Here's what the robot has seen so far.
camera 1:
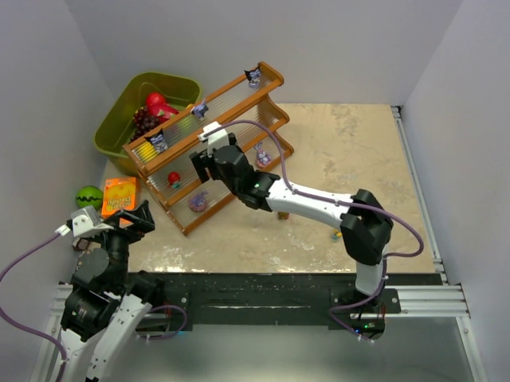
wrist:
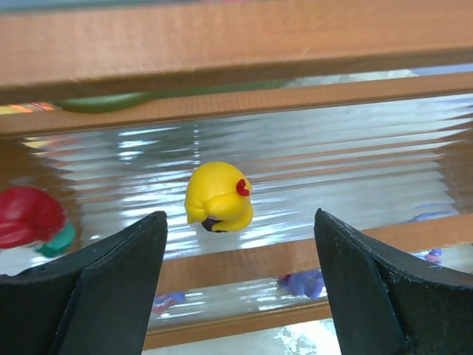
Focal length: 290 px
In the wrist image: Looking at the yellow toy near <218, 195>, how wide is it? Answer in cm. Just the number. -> 3.4
